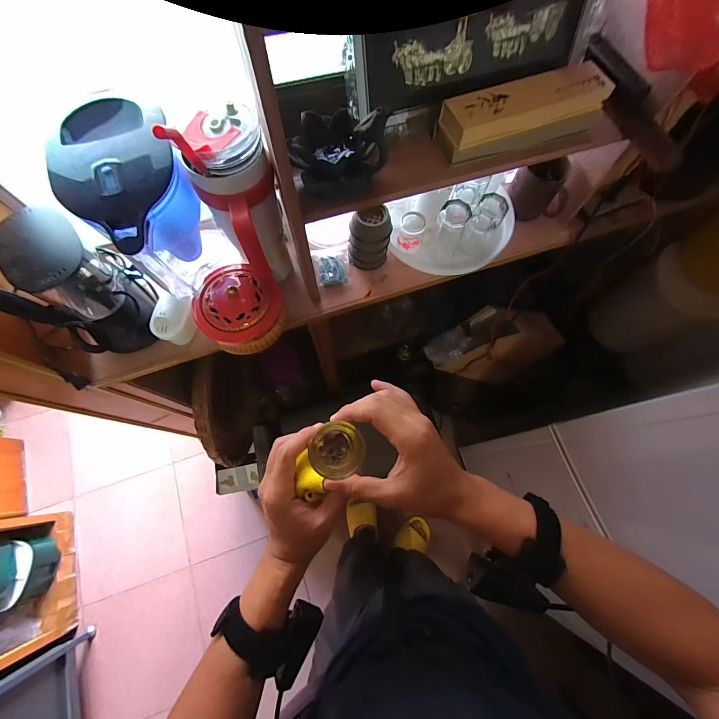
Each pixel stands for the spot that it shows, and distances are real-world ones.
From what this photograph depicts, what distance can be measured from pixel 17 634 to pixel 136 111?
1.58m

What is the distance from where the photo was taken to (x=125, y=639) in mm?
1171

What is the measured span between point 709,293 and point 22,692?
2217 mm

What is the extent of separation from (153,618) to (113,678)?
0.20 meters

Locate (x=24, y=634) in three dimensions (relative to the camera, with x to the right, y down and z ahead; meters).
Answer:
(-1.080, 0.887, 1.053)

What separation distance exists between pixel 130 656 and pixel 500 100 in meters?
1.85

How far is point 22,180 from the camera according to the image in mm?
501

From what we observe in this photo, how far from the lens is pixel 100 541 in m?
1.27

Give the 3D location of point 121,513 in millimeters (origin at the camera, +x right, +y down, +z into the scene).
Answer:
(-950, 615, 1301)

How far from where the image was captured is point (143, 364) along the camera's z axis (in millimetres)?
578

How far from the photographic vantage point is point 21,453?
1337 mm

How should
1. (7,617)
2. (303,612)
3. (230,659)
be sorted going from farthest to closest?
(7,617)
(303,612)
(230,659)

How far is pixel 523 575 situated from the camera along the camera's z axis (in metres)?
0.30

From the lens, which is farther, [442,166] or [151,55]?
[151,55]

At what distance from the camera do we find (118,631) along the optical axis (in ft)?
3.88

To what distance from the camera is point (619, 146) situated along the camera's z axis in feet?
1.72

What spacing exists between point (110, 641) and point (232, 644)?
54.89 inches

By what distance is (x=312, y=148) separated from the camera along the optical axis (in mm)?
408

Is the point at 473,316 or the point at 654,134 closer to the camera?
the point at 654,134

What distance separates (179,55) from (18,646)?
167.4 centimetres

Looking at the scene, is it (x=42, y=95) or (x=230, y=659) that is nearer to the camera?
(x=230, y=659)

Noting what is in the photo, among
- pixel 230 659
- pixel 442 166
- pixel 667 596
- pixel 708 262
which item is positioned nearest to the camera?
pixel 667 596

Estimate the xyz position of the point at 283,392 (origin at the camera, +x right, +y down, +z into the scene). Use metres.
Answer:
(-0.251, 0.110, 1.077)
